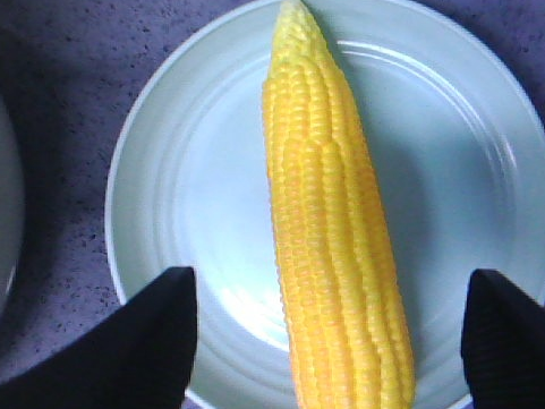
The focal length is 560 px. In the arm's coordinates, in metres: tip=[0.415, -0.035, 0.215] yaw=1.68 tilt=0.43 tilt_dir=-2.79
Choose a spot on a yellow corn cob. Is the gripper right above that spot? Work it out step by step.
Yellow corn cob: at (351, 357)
Spot straight below the gripper: (358, 260)
Gap right in the picture ~ -0.002 m
Gap up in the picture ~ -0.036 m
Picture right, in the arm's axes = (cos(yaw), sin(yaw)) = (cos(1.68), sin(1.68)) = (-0.109, 0.994)
Picture up, in the arm's axes = (-sin(yaw), cos(yaw)) = (-0.994, -0.109)
Move = gap right * picture right + gap up * picture up = -0.002 * (-0.109, 0.994) + (-0.036) * (-0.994, -0.109) = (0.036, 0.002) m
Goal = tip + move = (0.415, -0.035) + (0.036, 0.002) = (0.451, -0.033) m
Length of the move = sqrt(0.036**2 + 0.002**2) = 0.036 m
Lined up (within 0.02 m)? 0.036 >= 0.02, so no
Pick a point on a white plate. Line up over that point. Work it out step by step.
White plate: at (460, 146)
Spot straight below the gripper: (358, 260)
Gap right in the picture ~ 0.043 m
Gap up in the picture ~ 0.048 m
Picture right, in the arm's axes = (cos(yaw), sin(yaw)) = (cos(1.68), sin(1.68)) = (-0.109, 0.994)
Picture up, in the arm's axes = (-sin(yaw), cos(yaw)) = (-0.994, -0.109)
Move = gap right * picture right + gap up * picture up = 0.043 * (-0.109, 0.994) + 0.048 * (-0.994, -0.109) = (-0.052, 0.038) m
Goal = tip + move = (0.415, -0.035) + (-0.052, 0.038) = (0.363, 0.003) m
Length of the move = sqrt((-0.052)**2 + 0.038**2) = 0.064 m
Lined up to begin with (within 0.02 m)? 0.064 >= 0.02, so no
